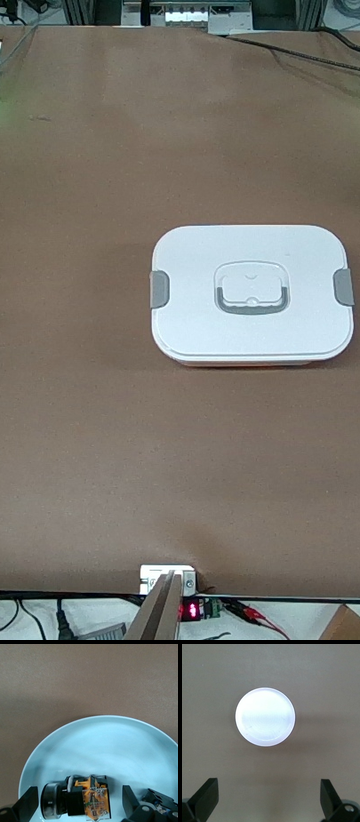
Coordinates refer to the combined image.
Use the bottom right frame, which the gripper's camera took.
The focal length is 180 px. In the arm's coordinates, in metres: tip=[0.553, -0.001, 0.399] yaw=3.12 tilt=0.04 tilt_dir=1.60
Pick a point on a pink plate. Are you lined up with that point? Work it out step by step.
Pink plate: pixel (266, 717)
Where the gripper would land: (277, 719)
Error right in the image ≈ -0.036 m
Error up in the image ≈ 0.008 m
Image right, in the arm's axes = (cos(yaw), sin(yaw)) = (cos(3.12), sin(3.12)) = (-1.000, 0.022)
Image up, in the arm's axes = (-sin(yaw), cos(yaw)) = (-0.022, -1.000)
Move = error right × image right + error up × image up = -0.036 × (-1.000, 0.022) + 0.008 × (-0.022, -1.000) = (0.036, -0.009) m
New position = tip + move = (0.553, -0.001) + (0.036, -0.009) = (0.589, -0.010) m
Length of the move = √(0.036² + (-0.009)²) = 0.037 m
Lined up (within 0.02 m)? 0.037 ≥ 0.02, so no
